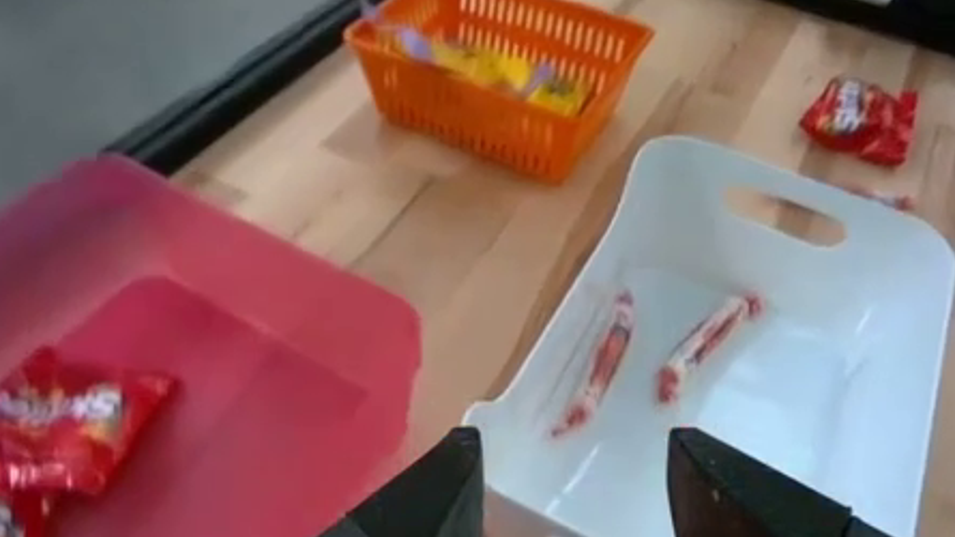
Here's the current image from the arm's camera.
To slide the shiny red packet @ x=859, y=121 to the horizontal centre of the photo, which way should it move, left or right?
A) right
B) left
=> B
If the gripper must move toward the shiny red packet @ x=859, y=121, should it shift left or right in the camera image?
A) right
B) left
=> A
